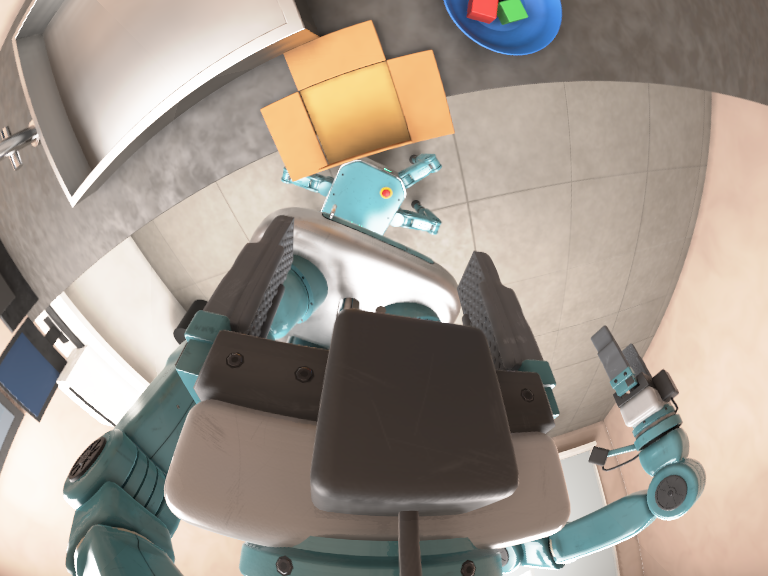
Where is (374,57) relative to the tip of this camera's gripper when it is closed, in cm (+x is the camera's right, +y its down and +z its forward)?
(-1.3, -31.5, 18.2)

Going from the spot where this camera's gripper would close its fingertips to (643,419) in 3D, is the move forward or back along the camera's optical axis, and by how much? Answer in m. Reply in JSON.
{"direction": "forward", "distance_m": 0.071}

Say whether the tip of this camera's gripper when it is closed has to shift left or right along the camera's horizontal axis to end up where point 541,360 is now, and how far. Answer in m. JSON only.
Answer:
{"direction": "right", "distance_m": 0.061}

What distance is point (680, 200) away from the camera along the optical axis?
123.8 centimetres

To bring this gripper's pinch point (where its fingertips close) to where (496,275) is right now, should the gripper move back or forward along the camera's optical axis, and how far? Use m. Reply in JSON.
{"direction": "back", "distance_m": 0.019}

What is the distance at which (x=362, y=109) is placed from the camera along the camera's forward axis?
0.40 m

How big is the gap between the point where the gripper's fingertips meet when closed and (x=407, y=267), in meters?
0.42

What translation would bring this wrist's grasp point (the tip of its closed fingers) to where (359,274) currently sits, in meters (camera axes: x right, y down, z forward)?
(-0.046, -0.008, 0.413)

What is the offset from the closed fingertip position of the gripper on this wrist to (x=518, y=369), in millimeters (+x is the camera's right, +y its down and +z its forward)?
(51, 48, -59)

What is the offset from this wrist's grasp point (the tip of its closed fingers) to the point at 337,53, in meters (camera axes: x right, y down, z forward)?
(-0.066, -0.323, 0.176)

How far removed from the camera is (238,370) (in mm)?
63

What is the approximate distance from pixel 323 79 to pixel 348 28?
0.09m

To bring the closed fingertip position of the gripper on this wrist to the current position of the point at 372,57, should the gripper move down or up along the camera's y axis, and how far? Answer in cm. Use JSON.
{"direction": "up", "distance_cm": 31.5}

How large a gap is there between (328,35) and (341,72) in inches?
2.54

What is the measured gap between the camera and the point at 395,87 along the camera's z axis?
370 mm

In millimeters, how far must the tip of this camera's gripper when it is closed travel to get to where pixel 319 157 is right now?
358

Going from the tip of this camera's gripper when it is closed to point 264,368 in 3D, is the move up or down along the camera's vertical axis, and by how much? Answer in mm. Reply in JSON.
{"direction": "down", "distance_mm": 37}

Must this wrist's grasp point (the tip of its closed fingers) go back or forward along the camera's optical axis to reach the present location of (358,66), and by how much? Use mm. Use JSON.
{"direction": "forward", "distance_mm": 191}

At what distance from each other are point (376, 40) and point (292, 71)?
13.3cm

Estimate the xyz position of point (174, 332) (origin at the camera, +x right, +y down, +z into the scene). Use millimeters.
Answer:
(-1420, 302, 1650)
